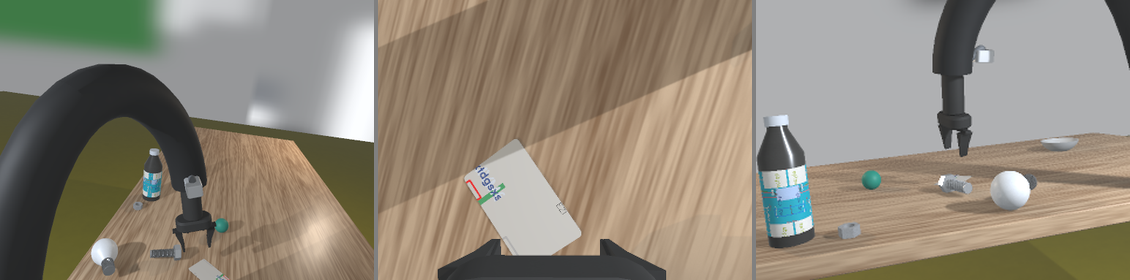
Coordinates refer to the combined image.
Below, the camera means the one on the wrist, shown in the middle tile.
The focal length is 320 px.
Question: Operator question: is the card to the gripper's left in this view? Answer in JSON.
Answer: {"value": true}

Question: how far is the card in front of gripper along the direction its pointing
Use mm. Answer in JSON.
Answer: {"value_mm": 71}

